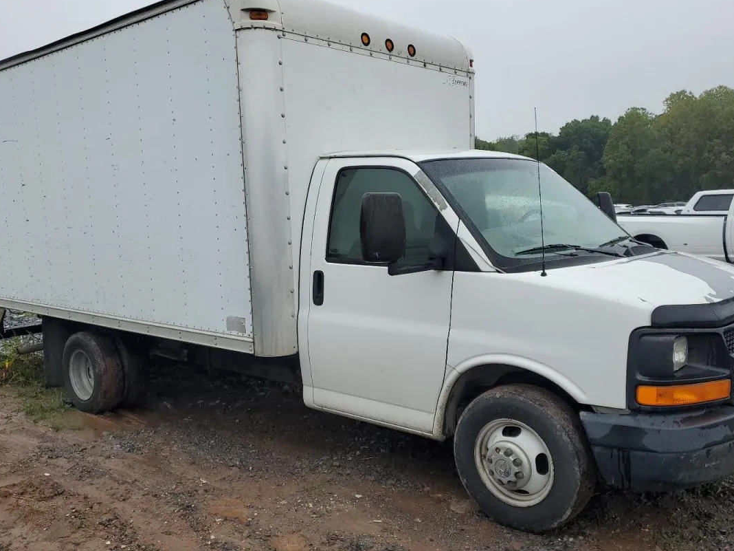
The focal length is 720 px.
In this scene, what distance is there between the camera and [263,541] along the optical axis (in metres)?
4.12

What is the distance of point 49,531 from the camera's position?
4.42m

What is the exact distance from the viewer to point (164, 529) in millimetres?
4358

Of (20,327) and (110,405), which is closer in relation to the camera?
(110,405)

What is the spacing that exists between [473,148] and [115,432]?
390 cm

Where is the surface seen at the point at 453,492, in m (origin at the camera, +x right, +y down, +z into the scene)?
(0.56, 1.39, 4.65)

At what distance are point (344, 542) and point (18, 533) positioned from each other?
2.02m

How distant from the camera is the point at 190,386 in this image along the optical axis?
25.2ft

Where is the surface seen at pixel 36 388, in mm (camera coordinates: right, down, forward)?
(-3510, 1195, 7758)

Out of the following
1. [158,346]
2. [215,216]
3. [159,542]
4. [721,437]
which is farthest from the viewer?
[158,346]

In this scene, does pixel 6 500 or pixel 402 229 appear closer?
pixel 402 229

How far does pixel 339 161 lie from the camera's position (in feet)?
15.7

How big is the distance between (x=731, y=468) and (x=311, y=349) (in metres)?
2.55

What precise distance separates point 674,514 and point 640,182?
4737 cm

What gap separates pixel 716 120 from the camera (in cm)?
4455

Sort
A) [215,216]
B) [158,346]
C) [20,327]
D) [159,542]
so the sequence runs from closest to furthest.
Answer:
[159,542], [215,216], [158,346], [20,327]

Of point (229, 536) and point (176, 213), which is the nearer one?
point (229, 536)

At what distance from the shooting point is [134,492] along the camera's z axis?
4.94m

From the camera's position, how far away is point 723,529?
3.94 meters

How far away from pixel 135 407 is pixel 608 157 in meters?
42.9

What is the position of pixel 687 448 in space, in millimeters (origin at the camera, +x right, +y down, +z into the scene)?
(1542, 833, 3460)

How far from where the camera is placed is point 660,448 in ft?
11.4

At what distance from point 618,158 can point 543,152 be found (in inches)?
1733
